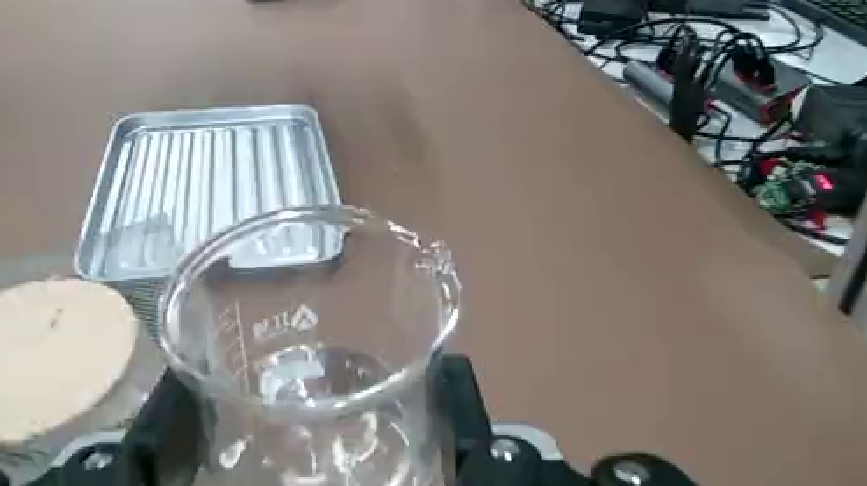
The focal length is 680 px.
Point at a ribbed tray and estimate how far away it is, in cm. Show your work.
Location: (181, 174)
Edges: (91, 200), (334, 179)
Size in pixels = sqrt((334 - 91)^2 + (200 - 179)^2) = 244 px
Actual size: about 19.8 cm
Depth = focal length * actual size / size in pixels = 680 * 19.8 / 244 = 55.2 cm
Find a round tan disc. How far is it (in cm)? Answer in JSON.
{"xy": [30, 355], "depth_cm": 24.9}
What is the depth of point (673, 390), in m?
0.401
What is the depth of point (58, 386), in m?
0.237
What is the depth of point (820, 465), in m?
0.358
